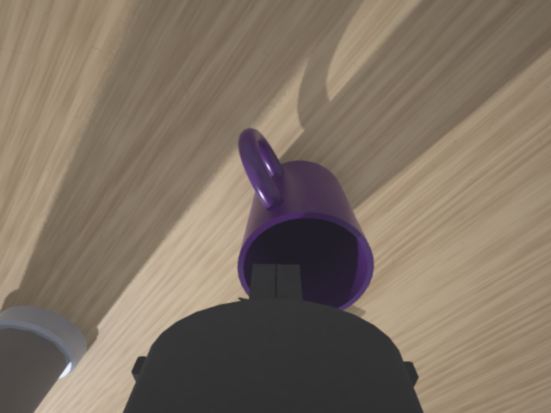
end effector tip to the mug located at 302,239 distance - 0.082 m
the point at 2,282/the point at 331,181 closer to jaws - The point at 331,181
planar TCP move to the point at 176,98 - 0.065 m left; 0.069 m up
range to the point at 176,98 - 0.175 m
